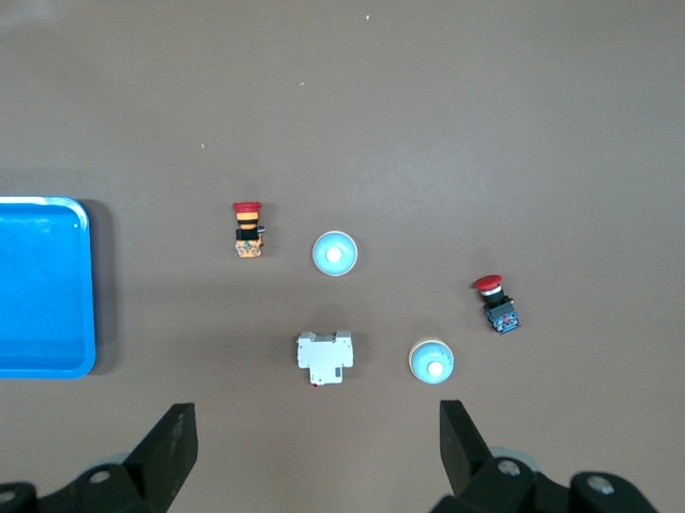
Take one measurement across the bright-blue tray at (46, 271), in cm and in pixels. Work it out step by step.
Real size ≈ 26.1 cm
Opposite edges: (47, 198), (47, 377)
Apparent size = 377 − 198 = 179 px
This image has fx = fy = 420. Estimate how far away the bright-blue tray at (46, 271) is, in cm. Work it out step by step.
Depth = focal length × real size / apparent size = 420 × 26.1 / 179 = 61.2 cm
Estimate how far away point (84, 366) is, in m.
0.593
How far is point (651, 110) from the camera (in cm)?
56.7
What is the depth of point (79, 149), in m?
0.594
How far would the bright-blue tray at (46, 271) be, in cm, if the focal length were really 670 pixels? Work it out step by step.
Depth = focal length × real size / apparent size = 670 × 26.1 / 179 = 97.7 cm
